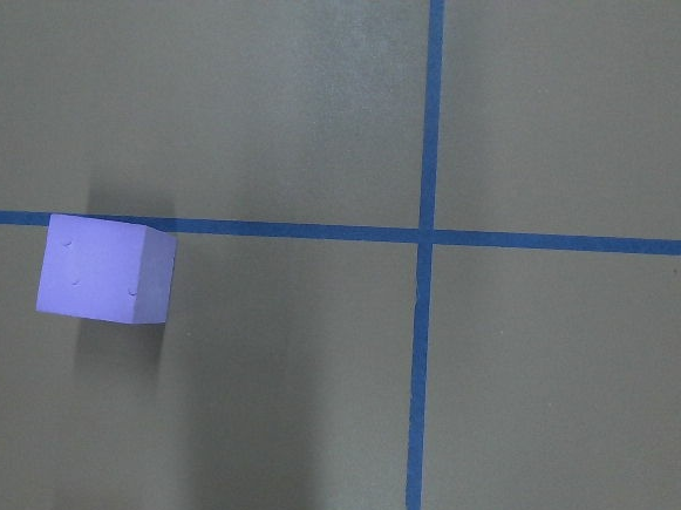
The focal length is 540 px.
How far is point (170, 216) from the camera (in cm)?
38.8
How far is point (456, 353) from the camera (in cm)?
36.9
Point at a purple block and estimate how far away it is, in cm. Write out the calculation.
Pixel: (107, 269)
Endpoints: (43, 262), (171, 279)
Size in the image = √((171 − 43)² + (279 − 262)²) = 129 px
Real size ≈ 8.1 cm
Depth = focal length × real size ÷ size in the image = 540 × 8.1 ÷ 129 = 33.9 cm
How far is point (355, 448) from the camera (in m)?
0.369
